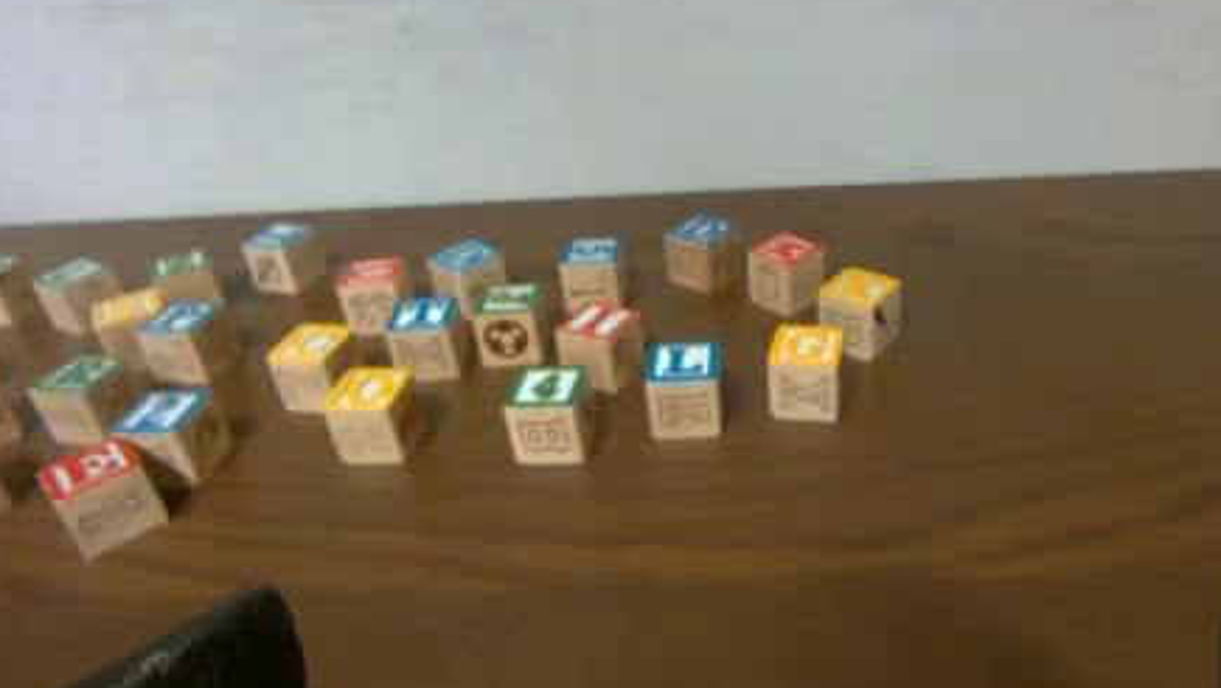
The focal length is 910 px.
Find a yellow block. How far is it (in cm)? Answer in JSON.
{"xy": [804, 344], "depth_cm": 39.7}
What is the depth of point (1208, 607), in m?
0.302
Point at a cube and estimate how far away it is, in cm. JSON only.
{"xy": [99, 490], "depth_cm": 34.4}
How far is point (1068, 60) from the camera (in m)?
0.580
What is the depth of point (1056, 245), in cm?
53.0
